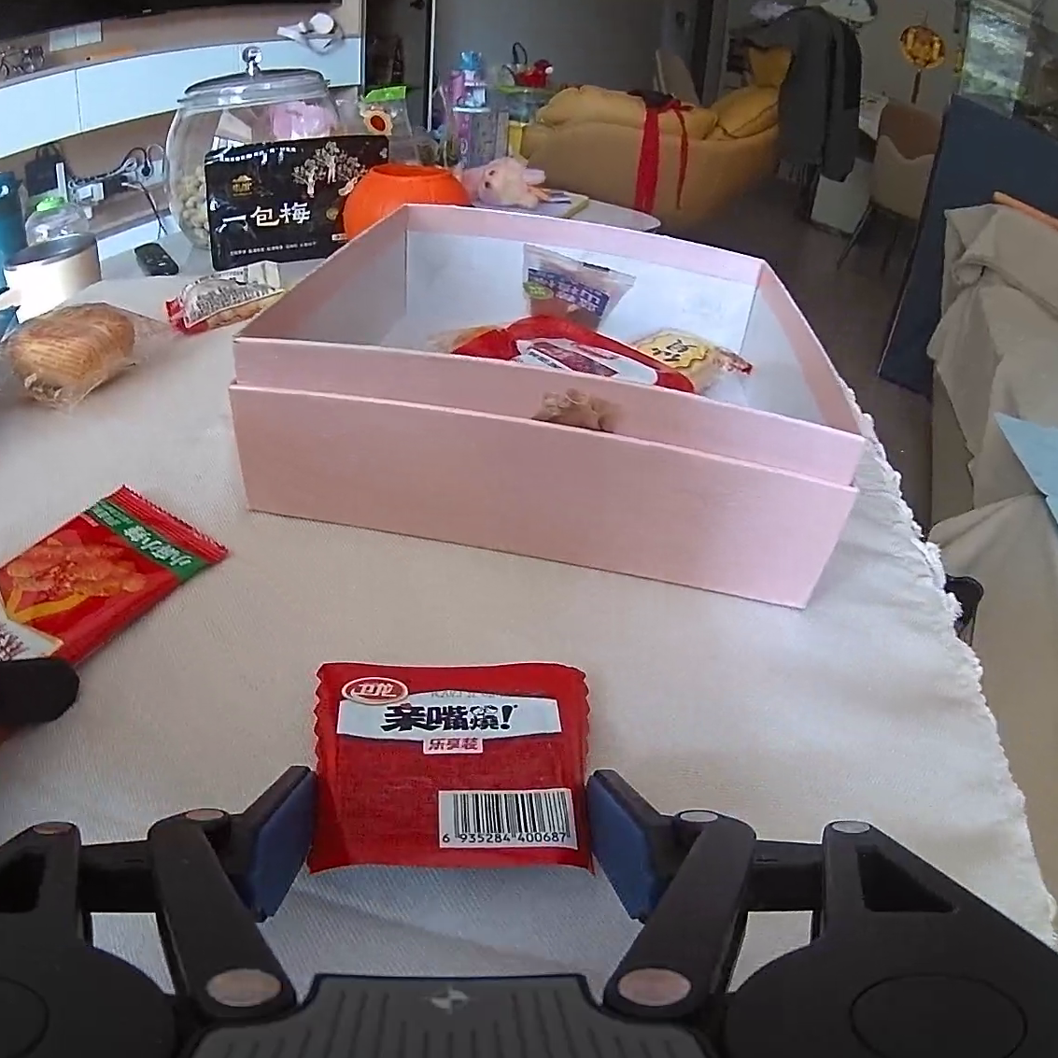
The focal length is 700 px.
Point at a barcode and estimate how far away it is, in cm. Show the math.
Position in the image: (507, 819)
Edge pixels: (439, 818), (574, 818)
Apparent size = 574 − 439 = 135 px
True size ≈ 2.6 cm
Distance from the camera = focal length × true size / apparent size = 700 × 2.6 / 135 = 13.5 cm
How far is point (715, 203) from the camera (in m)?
1.62
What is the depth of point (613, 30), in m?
3.32
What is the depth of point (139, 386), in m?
0.31
